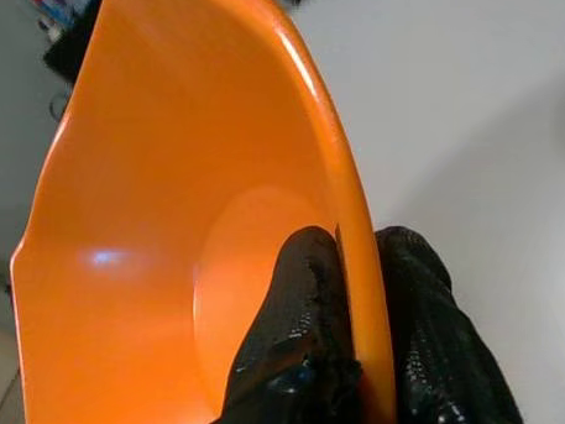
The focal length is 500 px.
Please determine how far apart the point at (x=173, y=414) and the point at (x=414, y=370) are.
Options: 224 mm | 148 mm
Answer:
148 mm
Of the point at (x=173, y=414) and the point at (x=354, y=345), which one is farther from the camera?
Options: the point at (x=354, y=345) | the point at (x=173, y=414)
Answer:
the point at (x=173, y=414)
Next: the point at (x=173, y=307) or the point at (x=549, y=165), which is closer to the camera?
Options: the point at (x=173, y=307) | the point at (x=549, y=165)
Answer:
the point at (x=173, y=307)
